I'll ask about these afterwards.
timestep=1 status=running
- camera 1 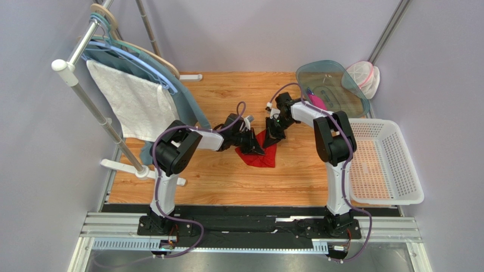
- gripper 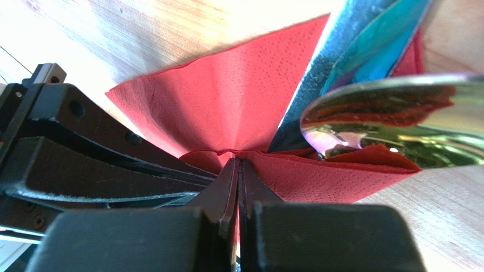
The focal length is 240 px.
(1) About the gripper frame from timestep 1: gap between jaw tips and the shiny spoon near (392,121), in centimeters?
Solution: 9.1
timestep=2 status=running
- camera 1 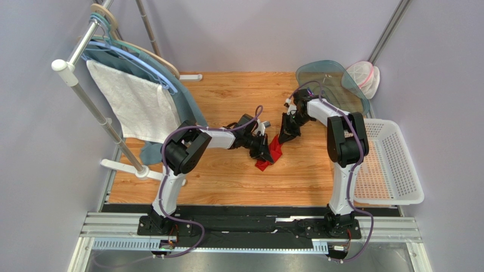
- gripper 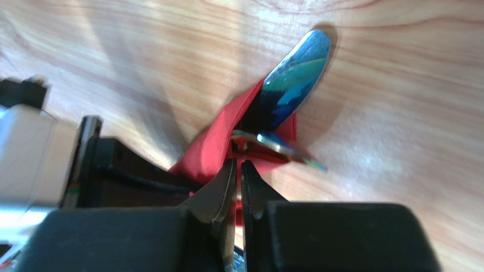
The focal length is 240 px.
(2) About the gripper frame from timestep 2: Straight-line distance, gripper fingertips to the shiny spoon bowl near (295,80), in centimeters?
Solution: 6.8
